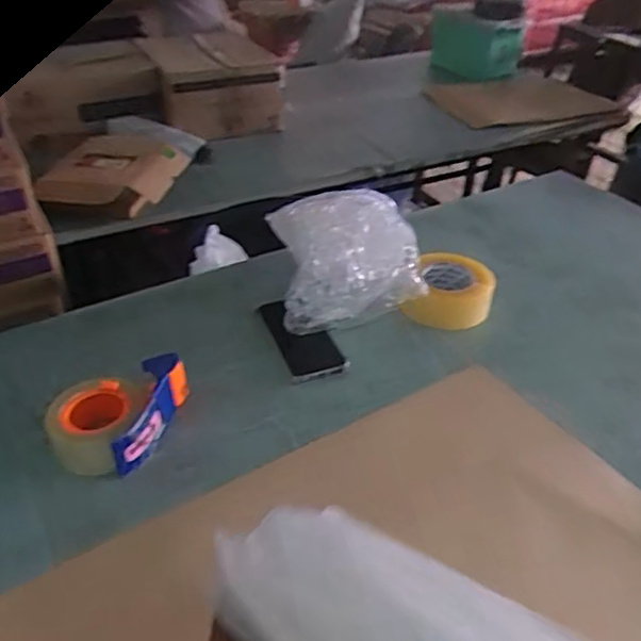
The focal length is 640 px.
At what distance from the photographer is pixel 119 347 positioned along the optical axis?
0.957m

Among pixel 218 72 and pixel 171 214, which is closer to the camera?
pixel 171 214

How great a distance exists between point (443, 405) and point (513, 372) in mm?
162

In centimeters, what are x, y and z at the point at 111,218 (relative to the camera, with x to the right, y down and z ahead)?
(-53.9, -26.2, 163.9)

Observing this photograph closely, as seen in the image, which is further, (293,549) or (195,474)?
(195,474)

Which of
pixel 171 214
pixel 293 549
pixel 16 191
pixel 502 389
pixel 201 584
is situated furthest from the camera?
pixel 171 214

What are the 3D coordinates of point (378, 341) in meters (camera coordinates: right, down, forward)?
(0.082, 0.029, 0.901)

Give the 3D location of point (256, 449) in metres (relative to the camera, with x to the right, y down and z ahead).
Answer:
(-0.076, 0.154, 0.755)

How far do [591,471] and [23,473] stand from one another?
64.7cm

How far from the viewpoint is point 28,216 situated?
4.537 feet

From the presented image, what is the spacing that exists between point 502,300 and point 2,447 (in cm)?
71.8

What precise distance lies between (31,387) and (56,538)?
0.894 feet

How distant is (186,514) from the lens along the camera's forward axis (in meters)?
0.670

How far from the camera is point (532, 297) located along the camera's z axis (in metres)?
0.986

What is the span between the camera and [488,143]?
6.701 ft

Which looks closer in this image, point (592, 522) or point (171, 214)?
point (592, 522)

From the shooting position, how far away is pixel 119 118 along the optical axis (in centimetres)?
230.7

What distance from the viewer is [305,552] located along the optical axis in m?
0.330

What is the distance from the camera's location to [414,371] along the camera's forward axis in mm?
886

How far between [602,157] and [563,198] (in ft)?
4.697

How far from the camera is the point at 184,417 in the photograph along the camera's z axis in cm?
81.8

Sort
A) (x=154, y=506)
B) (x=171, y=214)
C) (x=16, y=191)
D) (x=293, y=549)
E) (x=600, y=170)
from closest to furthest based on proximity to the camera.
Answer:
(x=293, y=549) < (x=154, y=506) < (x=16, y=191) < (x=171, y=214) < (x=600, y=170)

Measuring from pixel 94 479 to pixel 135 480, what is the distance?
51 millimetres
